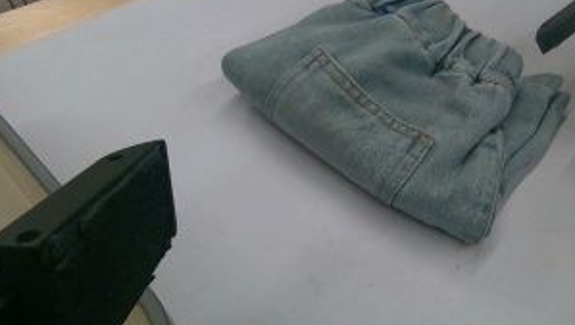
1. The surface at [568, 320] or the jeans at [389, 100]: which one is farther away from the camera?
The jeans at [389, 100] is more distant.
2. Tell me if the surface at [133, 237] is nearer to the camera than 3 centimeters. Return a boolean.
False
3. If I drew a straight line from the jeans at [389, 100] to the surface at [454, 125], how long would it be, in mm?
That's roughly 43 millimeters.
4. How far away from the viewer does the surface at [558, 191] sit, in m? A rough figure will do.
It's 0.25 meters away.
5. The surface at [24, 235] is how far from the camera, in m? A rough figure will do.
Somewhere near 0.06 meters.
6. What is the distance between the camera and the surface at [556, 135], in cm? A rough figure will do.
28 centimeters, roughly.
